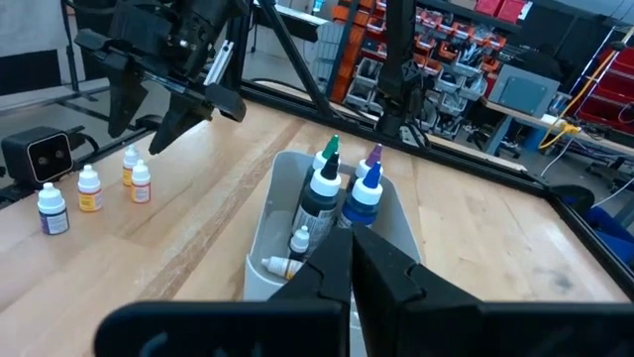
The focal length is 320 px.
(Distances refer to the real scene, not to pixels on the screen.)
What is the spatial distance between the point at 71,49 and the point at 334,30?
73.44 inches

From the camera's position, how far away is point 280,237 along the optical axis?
0.353m

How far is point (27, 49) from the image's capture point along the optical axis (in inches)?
75.18

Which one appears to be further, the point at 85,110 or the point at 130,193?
the point at 85,110

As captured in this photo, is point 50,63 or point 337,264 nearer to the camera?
point 337,264

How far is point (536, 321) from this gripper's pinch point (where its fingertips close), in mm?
75

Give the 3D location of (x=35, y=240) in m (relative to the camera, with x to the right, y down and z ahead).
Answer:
(-0.244, 0.051, 0.273)

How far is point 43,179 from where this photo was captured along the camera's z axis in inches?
12.48

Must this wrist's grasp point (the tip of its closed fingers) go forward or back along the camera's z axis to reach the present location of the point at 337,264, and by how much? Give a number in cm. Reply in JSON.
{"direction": "back", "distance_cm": 3.6}

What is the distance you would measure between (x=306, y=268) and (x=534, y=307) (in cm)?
4.6

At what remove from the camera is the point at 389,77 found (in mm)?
624

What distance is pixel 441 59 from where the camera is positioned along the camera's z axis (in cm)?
202.2

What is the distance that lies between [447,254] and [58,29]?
106.13 inches

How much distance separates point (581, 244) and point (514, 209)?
0.364ft

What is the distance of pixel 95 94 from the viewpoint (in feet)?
7.595

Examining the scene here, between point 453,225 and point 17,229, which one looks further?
point 453,225

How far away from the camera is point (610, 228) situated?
78.30 inches

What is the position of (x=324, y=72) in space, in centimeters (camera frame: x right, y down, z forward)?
(4.8, -90.3, 268.4)

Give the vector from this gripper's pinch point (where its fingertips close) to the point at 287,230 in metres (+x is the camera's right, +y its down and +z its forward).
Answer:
(-0.046, 0.038, 0.256)

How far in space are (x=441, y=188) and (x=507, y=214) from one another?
0.120m

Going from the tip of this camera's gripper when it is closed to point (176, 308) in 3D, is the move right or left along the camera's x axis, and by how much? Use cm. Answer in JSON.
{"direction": "left", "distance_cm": 2.6}

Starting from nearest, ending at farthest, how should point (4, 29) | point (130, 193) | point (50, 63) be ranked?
point (130, 193)
point (4, 29)
point (50, 63)

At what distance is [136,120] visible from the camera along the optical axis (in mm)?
499

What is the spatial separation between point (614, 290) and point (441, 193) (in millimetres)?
265

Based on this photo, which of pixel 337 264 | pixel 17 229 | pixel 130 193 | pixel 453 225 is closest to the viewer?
pixel 337 264

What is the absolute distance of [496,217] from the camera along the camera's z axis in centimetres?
53.8

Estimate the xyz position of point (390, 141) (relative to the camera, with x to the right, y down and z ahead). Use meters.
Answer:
(0.152, -0.083, 0.675)
